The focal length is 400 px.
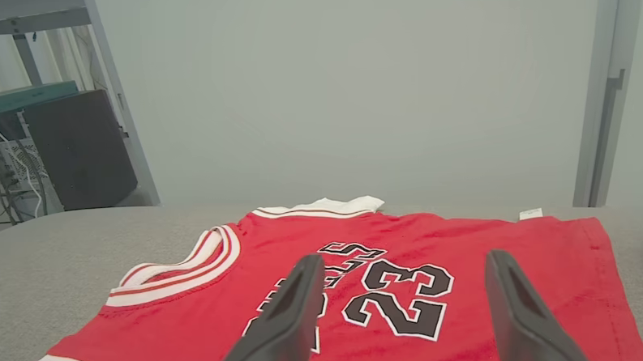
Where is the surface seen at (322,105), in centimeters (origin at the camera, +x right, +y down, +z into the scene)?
(0.4, -14.9, 84.4)

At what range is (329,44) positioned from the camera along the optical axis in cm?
79.6

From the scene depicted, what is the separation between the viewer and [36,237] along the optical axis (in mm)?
595

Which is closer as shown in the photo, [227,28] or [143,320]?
[143,320]

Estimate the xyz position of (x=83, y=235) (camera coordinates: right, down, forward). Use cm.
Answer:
(-29.8, 7.3, 56.4)

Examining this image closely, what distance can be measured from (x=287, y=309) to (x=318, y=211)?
42.2 centimetres

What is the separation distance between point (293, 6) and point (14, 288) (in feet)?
2.001

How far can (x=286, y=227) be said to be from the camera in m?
0.472

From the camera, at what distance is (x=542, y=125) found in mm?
704

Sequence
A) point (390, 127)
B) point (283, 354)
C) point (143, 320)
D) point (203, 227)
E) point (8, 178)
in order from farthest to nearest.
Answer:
1. point (8, 178)
2. point (390, 127)
3. point (203, 227)
4. point (143, 320)
5. point (283, 354)

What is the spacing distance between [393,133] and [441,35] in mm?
199

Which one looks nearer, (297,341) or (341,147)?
(297,341)

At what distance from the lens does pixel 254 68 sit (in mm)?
865

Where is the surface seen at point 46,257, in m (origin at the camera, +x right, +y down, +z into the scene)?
(-0.311, 0.091, 0.509)

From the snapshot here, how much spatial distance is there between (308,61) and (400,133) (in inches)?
8.83

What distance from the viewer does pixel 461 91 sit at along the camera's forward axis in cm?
73.7

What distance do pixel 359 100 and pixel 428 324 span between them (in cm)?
59.6

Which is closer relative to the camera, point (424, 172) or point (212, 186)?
point (424, 172)

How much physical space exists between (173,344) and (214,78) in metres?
0.688

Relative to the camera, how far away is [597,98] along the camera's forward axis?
2.156 feet

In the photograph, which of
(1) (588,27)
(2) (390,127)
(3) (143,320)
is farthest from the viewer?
(2) (390,127)

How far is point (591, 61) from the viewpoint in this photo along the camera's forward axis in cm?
64.4

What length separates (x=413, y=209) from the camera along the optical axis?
1.695ft
